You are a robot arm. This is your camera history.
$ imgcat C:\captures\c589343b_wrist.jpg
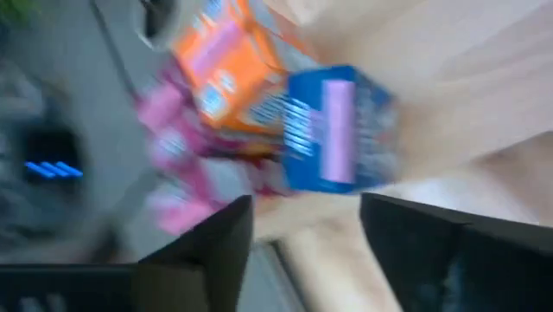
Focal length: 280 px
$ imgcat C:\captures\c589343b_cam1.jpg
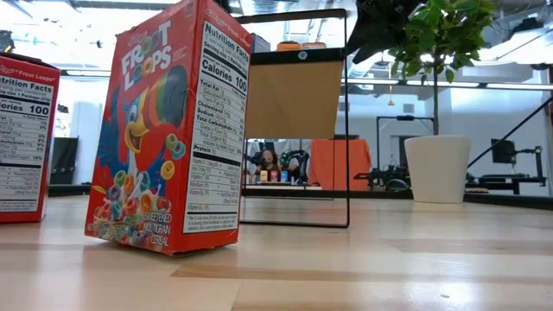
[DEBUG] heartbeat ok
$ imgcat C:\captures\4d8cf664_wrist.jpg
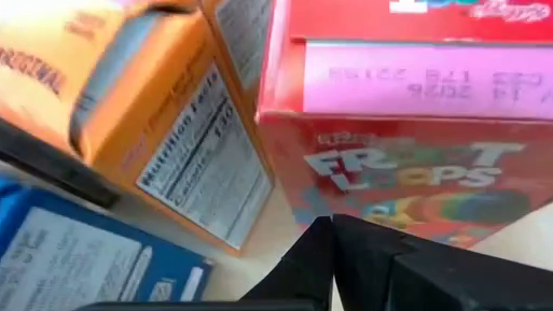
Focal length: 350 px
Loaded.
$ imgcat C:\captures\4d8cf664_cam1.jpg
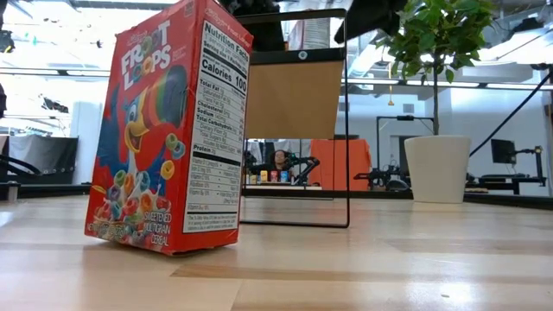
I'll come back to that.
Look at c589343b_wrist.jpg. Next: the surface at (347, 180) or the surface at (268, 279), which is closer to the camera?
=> The surface at (347, 180)
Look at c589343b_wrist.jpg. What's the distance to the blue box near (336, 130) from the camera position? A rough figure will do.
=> 17 centimeters
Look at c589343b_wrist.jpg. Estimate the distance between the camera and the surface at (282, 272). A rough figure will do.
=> 51 centimeters
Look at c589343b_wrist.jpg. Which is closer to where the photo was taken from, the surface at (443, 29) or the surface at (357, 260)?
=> The surface at (443, 29)
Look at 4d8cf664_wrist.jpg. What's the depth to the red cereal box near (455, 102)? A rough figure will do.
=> 6 centimeters
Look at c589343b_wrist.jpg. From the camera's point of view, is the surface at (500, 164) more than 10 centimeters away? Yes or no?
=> Yes
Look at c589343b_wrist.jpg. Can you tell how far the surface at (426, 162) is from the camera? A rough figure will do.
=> 23 centimeters
